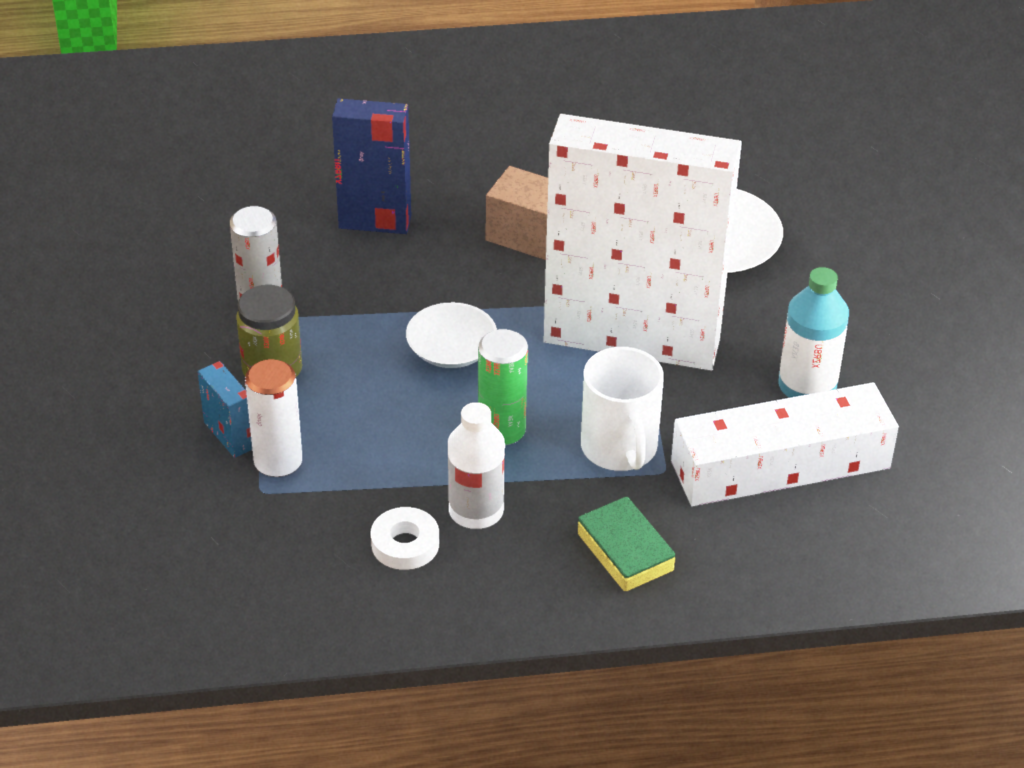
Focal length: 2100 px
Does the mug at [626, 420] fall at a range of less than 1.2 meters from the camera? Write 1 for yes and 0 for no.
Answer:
0
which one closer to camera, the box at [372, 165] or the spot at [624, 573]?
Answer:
spot at [624, 573]
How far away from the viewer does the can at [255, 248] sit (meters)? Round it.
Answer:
2.4
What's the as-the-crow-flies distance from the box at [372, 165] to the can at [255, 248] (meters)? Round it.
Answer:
0.2
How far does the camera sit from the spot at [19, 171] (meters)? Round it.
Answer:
2.7
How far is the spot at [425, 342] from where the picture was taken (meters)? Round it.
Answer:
2.4
